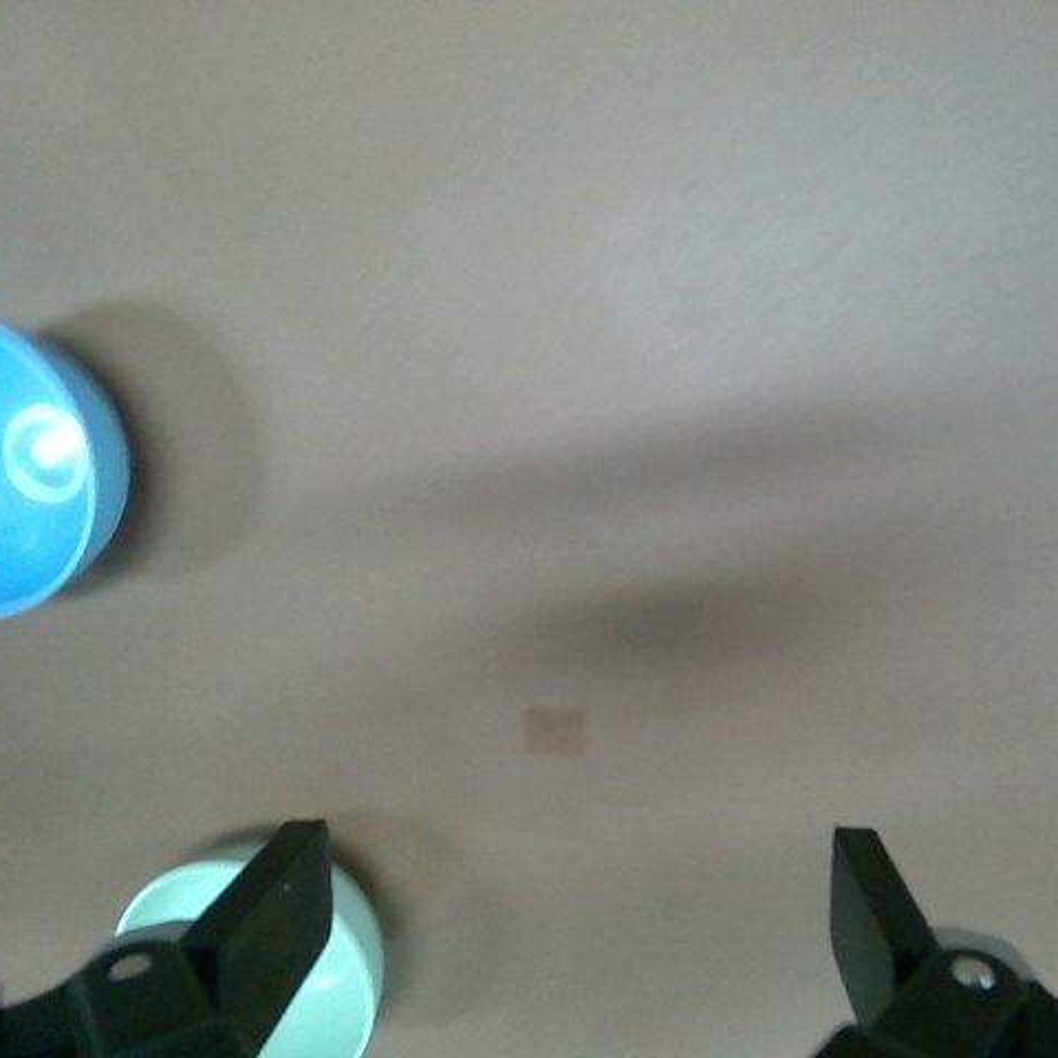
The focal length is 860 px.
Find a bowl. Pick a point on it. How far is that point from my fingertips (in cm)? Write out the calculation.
Where the fingertips would meet: pixel (588, 843), depth ≈ 16.4 cm
Bowl: pixel (29, 435), depth ≈ 40.2 cm
Ahead = object depth − fingertip depth = 40.2 − 16.4 = 23.8 cm
Right of the fingertips ≈ -28.2 cm
Down from the fingertips ≈ -10.6 cm
Straight-line distance = √(ahead² + right² + down²) = √(23.8² + (-28.2)² + (-10.6)²) = 38.4 cm
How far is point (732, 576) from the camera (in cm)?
39.9
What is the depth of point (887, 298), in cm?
36.8
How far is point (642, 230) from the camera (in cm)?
37.2
